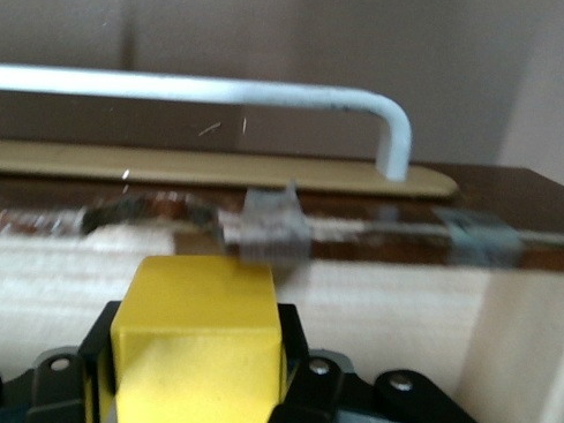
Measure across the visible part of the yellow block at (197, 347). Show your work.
True size ≈ 5.0 cm
Edges: (112, 347), (284, 347)
Apparent size = 284 − 112 = 172 px
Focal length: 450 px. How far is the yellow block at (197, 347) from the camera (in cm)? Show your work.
Depth = focal length × true size ÷ apparent size = 450 × 5.0 ÷ 172 = 13.1 cm
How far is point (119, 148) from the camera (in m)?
0.177
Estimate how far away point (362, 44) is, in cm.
29.2
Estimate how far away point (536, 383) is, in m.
0.180
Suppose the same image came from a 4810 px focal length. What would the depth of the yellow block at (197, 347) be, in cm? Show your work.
Depth = focal length × true size ÷ apparent size = 4810 × 5.0 ÷ 172 = 139.8 cm
